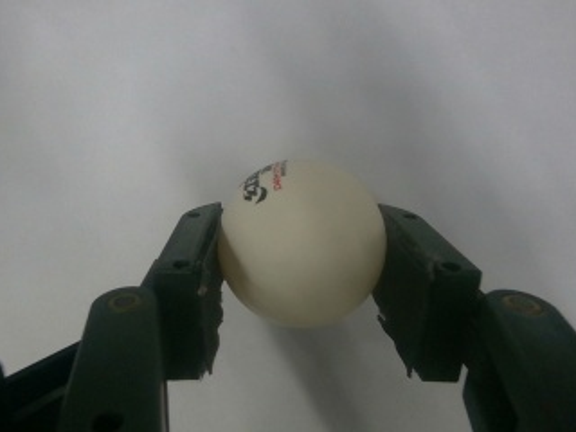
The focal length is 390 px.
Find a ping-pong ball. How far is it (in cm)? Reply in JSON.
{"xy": [303, 233], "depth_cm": 6.4}
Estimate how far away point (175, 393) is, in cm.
14.1
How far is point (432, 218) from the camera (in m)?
0.14
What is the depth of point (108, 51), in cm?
14.4
